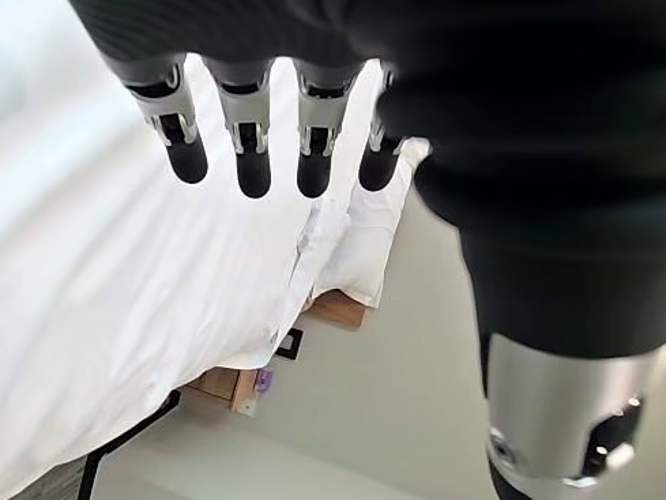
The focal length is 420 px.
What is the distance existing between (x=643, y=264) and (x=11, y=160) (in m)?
0.29

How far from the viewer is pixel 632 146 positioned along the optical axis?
6.5 cm

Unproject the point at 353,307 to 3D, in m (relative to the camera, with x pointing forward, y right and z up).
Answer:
(1.845, 0.086, -0.252)

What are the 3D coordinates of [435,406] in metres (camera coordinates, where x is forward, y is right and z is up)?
(1.813, 0.438, -0.678)

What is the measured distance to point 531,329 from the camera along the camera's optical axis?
0.09 metres

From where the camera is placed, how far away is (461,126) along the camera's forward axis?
0.07 meters

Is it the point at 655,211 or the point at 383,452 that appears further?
the point at 383,452

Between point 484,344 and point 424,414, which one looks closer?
point 484,344

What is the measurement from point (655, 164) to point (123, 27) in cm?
10.2

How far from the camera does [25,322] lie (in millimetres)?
279

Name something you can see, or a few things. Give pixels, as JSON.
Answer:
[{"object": "wooden nightstand", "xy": [211, 383]}]

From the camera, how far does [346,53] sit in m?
0.10

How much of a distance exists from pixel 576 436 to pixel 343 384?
185.5 cm

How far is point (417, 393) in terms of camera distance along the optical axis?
71.94 inches

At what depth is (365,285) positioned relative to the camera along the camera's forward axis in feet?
5.80

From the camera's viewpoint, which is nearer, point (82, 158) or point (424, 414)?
point (82, 158)

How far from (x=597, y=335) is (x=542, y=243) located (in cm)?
2.4

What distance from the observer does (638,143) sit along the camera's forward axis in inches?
2.56
